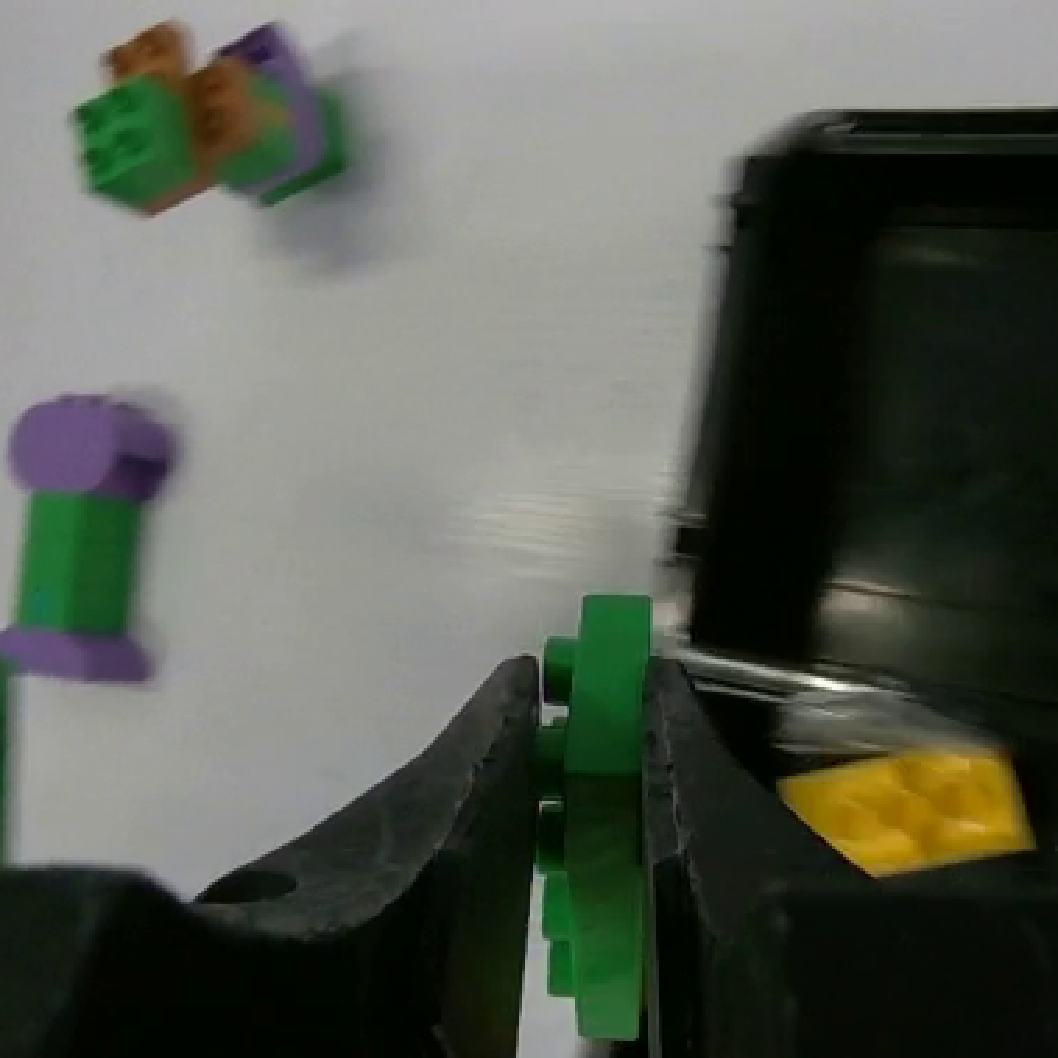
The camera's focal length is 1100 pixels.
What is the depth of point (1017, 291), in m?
0.334
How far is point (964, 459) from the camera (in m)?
0.336
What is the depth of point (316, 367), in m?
0.441
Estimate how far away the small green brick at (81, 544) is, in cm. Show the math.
Real size: about 5.6 cm
Edges: (71, 632), (87, 496)
Size in pixels = sqrt((87 - 71)^2 + (632 - 496)^2) = 137 px
Depth = focal length * real size / size in pixels = 1100 * 5.6 / 137 = 45.0 cm
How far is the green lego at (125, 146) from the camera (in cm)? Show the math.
Real size: about 3.6 cm
Edges: (81, 157), (187, 131)
Size in pixels = sqrt((187 - 81)^2 + (157 - 131)^2) = 109 px
Depth = focal length * real size / size in pixels = 1100 * 3.6 / 109 = 36.3 cm
